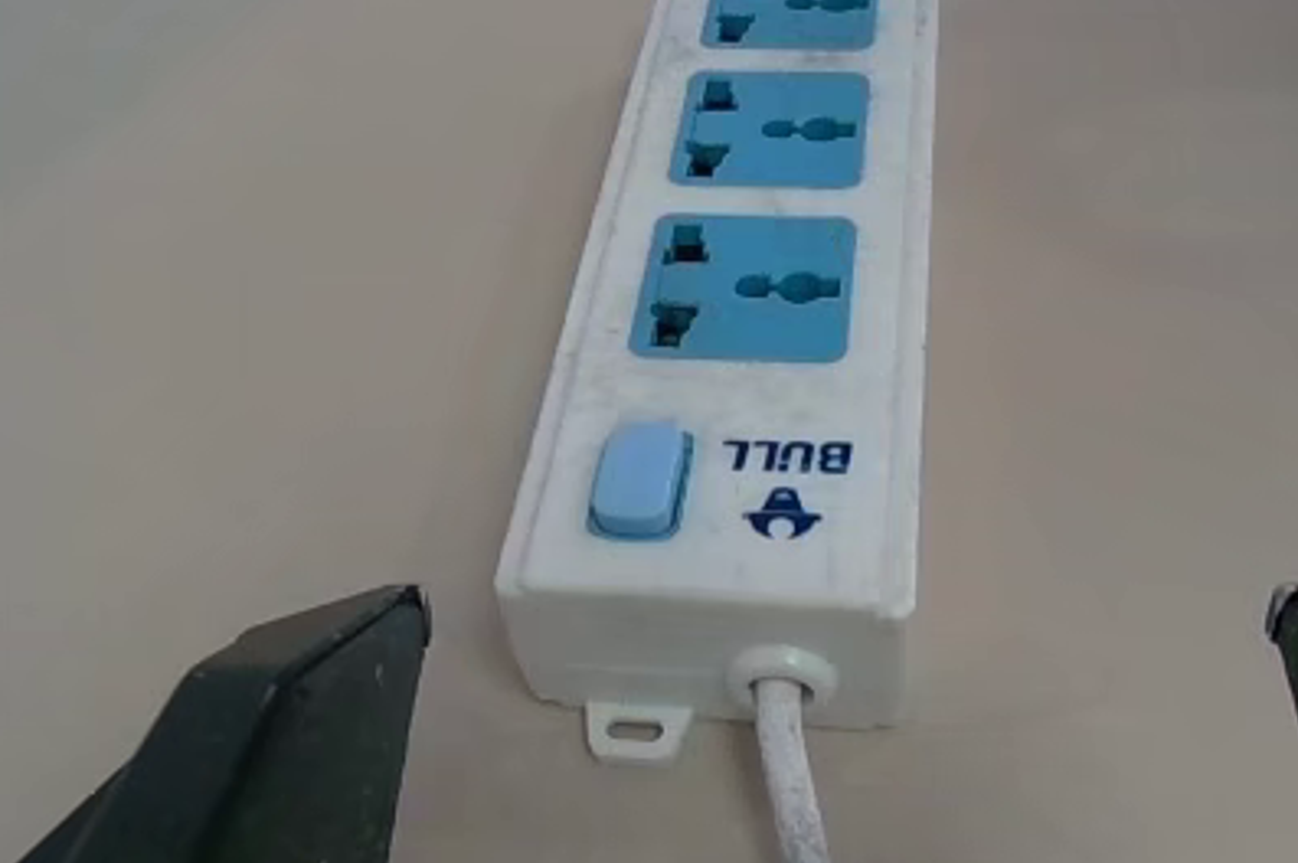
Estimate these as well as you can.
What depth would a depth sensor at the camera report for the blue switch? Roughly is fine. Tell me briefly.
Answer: From where the picture was taken, the blue switch is about 17 centimetres away.
